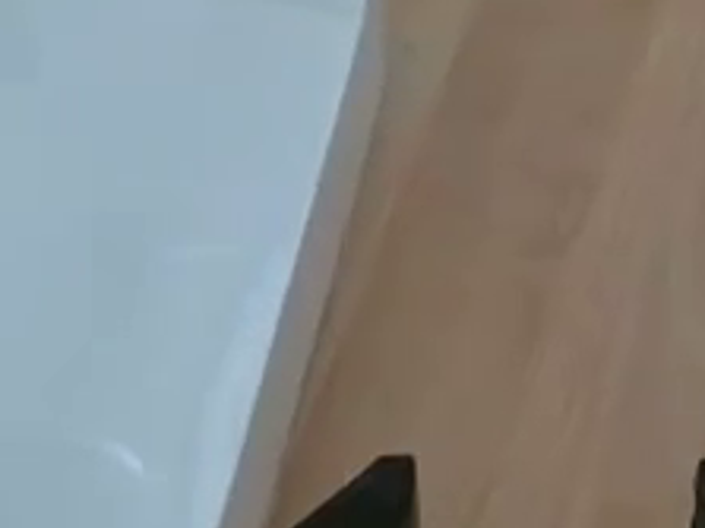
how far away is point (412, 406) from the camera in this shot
24.9 cm
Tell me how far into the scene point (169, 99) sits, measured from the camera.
28.0 cm
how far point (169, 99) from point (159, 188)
2.5 cm
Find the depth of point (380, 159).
27.1 cm
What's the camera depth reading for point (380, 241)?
26.4 cm
